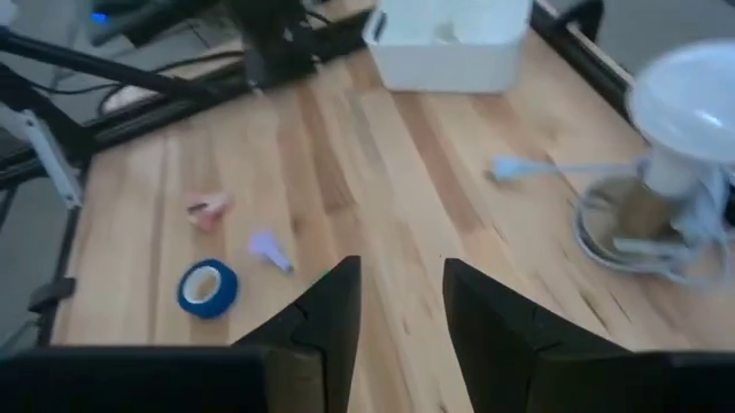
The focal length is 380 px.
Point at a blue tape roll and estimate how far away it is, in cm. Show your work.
Position in the image: (210, 274)
Edge pixels: (195, 314), (221, 263)
Apparent span = √((221 − 195)² + (314 − 263)²) = 57 px
Physical span ≈ 5.9 cm
Distance from the camera = focal length × physical span / apparent span = 380 × 5.9 / 57 = 39.3 cm
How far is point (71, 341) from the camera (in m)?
0.441
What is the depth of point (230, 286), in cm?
41.2
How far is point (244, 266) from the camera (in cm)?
44.0
